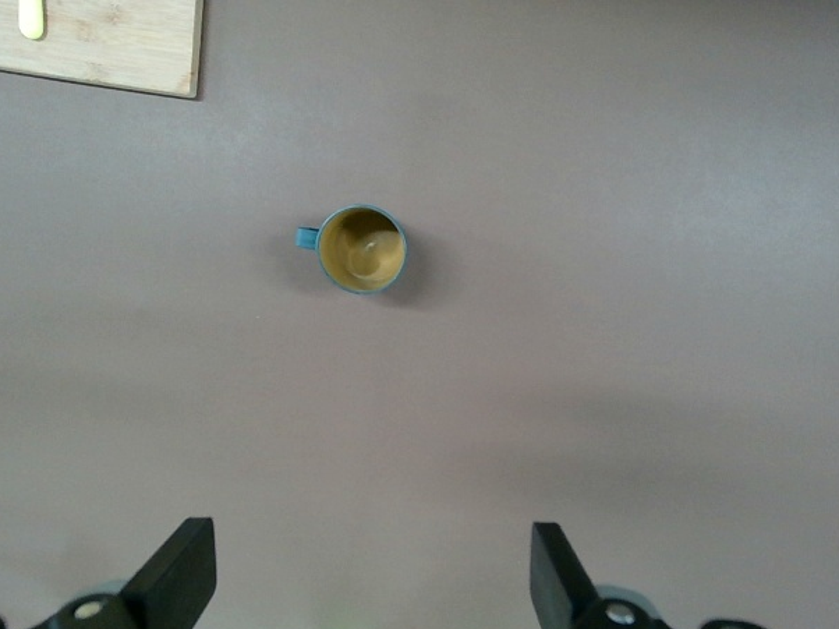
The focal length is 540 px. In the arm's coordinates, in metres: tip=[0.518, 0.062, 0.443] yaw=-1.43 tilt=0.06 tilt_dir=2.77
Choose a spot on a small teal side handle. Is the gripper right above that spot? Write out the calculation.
Small teal side handle: pixel (305, 236)
Going straight down, the gripper lands at: (410, 324)
Offset right in the picture ≈ -0.095 m
Offset up in the picture ≈ 0.097 m
Picture right, in the arm's axes = (cos(yaw), sin(yaw)) = (cos(-1.43), sin(-1.43)) = (0.140, -0.990)
Picture up, in the arm's axes = (-sin(yaw), cos(yaw)) = (0.990, 0.140)
Move = offset right · picture right + offset up · picture up = -0.095 · (0.140, -0.990) + 0.097 · (0.990, 0.140) = (0.083, 0.108) m
New position = tip + move = (0.518, 0.062) + (0.083, 0.108) = (0.601, 0.170) m
Length of the move = √(0.083² + 0.108²) = 0.136 m
Lined up (within 0.02 m)? 0.136 ≥ 0.02, so no
